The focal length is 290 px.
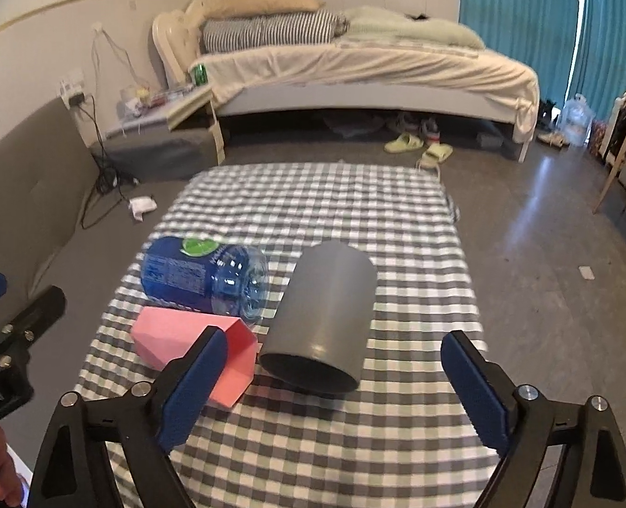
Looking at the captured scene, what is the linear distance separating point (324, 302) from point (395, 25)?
2.029 m

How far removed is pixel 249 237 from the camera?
33.2 cm

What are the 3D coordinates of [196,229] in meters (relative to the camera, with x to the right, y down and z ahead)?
(-0.150, -0.031, 0.348)

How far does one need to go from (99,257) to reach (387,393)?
2.591 feet

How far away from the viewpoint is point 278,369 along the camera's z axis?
0.194 meters

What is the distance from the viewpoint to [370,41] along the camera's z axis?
129.4 centimetres

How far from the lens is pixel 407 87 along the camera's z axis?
122.7cm

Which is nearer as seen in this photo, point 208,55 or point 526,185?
point 526,185

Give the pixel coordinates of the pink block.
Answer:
[186,339]

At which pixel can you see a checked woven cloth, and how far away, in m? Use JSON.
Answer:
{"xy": [336, 451], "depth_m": 0.171}

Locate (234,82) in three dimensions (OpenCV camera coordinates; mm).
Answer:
(-442, -928, 1330)

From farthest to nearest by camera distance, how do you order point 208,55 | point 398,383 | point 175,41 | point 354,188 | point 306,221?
point 208,55 > point 175,41 > point 354,188 > point 306,221 > point 398,383

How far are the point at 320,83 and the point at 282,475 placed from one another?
1521 millimetres

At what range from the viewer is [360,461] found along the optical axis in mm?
163

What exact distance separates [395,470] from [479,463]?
6.5 centimetres

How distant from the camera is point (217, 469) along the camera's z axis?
0.163 meters

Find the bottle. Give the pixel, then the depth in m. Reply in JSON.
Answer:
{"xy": [205, 276], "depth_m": 0.213}

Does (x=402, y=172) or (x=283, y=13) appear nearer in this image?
(x=402, y=172)

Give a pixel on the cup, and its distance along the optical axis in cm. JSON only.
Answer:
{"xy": [324, 318], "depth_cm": 17.5}

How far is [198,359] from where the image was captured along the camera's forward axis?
0.283 ft

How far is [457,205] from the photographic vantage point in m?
1.123
